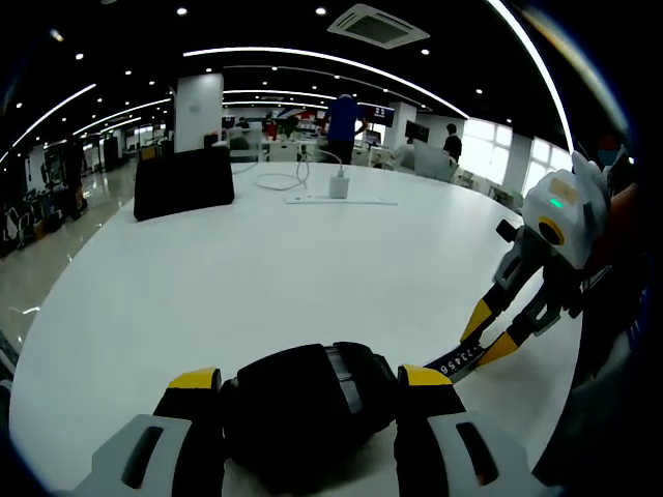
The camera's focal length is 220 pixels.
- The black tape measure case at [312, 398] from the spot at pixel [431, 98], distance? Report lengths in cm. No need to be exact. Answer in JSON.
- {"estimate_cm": 647}
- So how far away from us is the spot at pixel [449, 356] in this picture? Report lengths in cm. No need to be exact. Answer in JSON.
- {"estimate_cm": 16}
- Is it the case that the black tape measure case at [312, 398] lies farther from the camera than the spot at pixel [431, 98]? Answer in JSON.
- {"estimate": false}
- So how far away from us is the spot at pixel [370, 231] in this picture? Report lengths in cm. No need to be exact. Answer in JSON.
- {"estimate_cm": 38}
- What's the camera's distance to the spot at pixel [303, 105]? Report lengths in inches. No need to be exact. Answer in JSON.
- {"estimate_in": 198}
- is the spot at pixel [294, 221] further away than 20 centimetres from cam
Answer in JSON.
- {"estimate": true}
